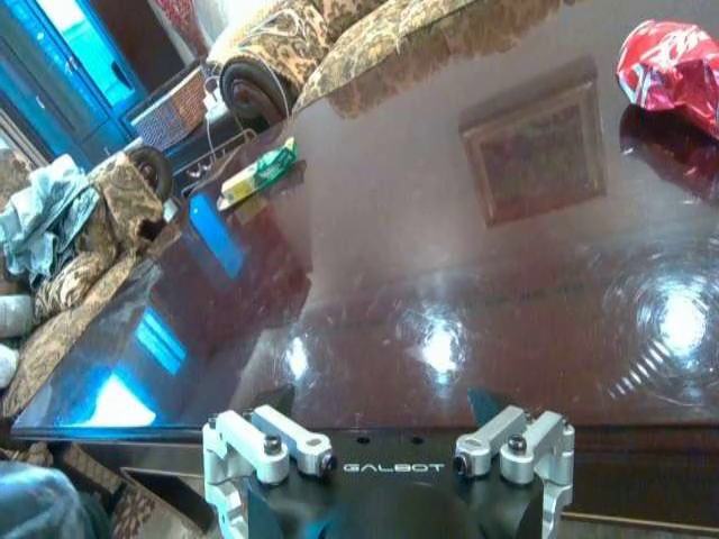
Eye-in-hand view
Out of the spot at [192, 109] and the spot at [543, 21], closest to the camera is the spot at [543, 21].
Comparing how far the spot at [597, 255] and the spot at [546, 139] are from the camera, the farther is the spot at [546, 139].
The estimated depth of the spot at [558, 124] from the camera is 0.45m.
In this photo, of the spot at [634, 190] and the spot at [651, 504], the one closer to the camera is the spot at [651, 504].
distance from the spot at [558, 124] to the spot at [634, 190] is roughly 0.14m
